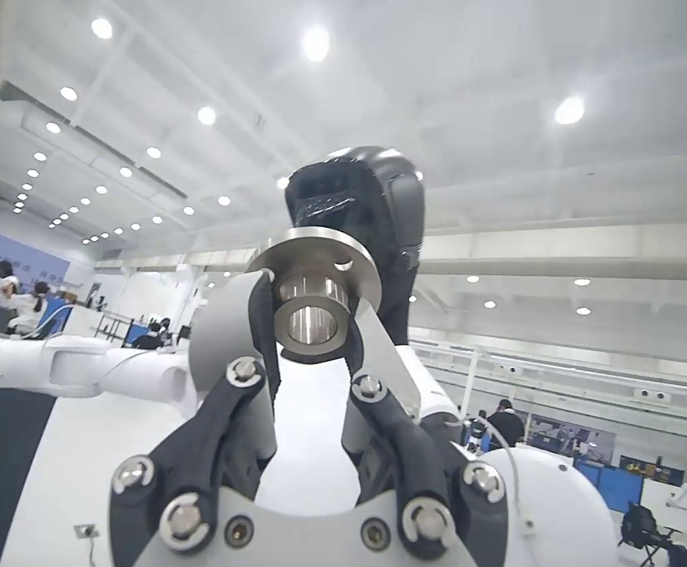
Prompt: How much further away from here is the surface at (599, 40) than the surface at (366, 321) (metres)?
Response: about 3.74 m

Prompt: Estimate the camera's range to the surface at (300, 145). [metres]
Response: about 6.22 m

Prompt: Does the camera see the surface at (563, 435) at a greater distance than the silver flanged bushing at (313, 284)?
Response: yep

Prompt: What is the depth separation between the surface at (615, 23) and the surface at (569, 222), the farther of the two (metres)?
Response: about 2.57 m

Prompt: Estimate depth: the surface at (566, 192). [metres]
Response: about 5.85 m

